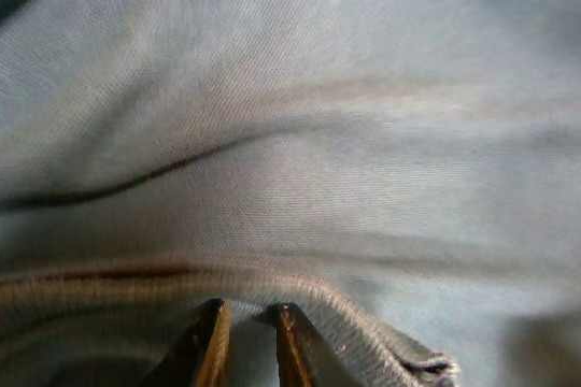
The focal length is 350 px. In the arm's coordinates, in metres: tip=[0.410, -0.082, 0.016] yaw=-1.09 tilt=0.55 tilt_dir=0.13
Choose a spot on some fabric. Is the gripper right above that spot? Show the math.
Fabric: at (358, 134)
Spot straight below the gripper: (241, 301)
Error right in the picture ≈ 0.043 m
Error up in the picture ≈ 0.059 m
Picture right, in the arm's axes = (cos(yaw), sin(yaw)) = (cos(-1.09), sin(-1.09)) = (0.462, -0.887)
Picture up, in the arm's axes = (-sin(yaw), cos(yaw)) = (0.887, 0.462)
Move = error right × picture right + error up × picture up = 0.043 × (0.462, -0.887) + 0.059 × (0.887, 0.462) = (0.072, -0.011) m
New position = tip + move = (0.410, -0.082) + (0.072, -0.011) = (0.482, -0.093) m
Distance to move = √(0.072² + (-0.011)²) = 0.073 m
Lined up (within 0.02 m)? 0.073 ≥ 0.02, so no
